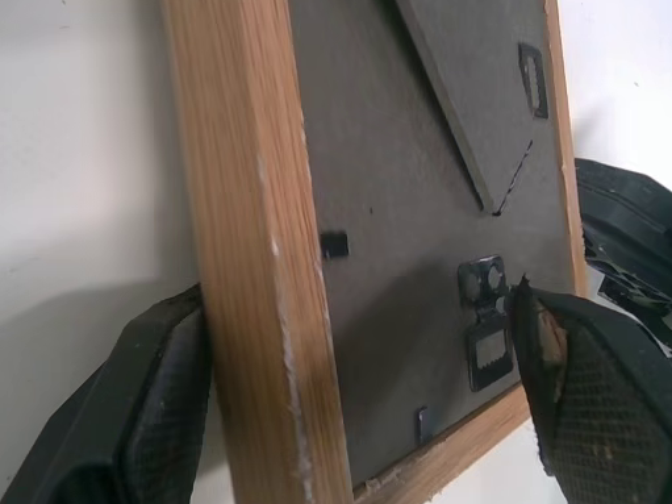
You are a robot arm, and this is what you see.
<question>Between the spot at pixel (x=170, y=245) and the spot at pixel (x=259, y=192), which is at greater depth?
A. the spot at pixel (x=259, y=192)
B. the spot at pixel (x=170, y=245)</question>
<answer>B</answer>
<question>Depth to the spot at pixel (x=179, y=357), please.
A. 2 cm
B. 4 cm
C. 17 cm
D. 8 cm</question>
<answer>D</answer>
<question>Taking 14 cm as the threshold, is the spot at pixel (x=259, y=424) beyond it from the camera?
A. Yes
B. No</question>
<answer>B</answer>
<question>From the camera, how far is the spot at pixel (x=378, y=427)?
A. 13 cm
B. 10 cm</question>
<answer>B</answer>
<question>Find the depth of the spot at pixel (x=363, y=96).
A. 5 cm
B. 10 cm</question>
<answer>B</answer>
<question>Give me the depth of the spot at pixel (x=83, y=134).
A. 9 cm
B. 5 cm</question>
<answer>A</answer>
